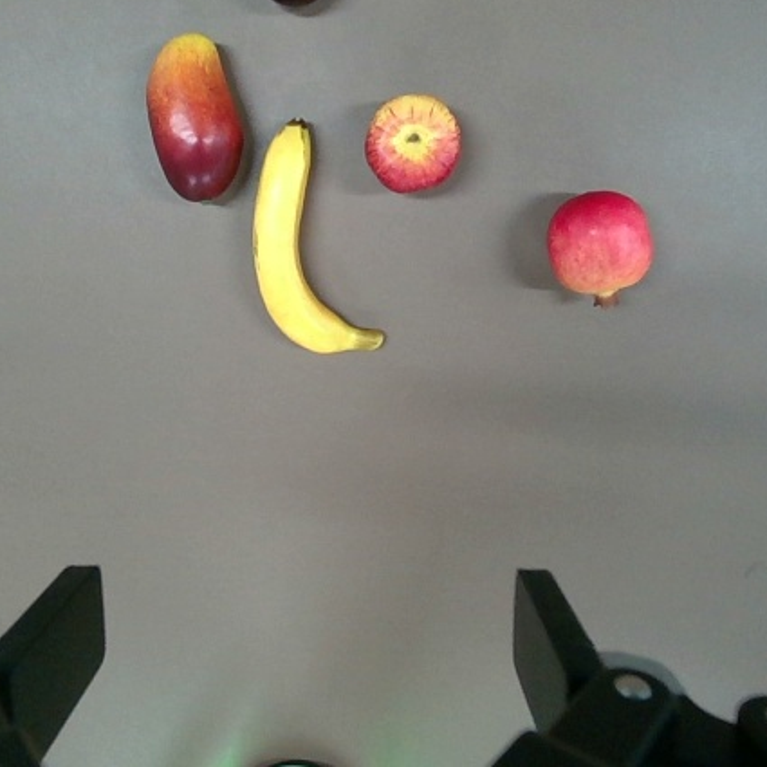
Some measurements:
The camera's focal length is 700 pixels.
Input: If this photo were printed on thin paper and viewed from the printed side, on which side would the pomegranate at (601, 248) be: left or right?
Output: right
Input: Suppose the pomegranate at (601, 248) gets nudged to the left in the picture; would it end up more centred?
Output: yes
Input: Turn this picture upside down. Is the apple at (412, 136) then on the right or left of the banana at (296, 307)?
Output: left
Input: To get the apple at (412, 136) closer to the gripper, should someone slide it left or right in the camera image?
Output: left
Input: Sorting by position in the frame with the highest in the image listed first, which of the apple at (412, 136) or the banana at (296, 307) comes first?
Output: the apple
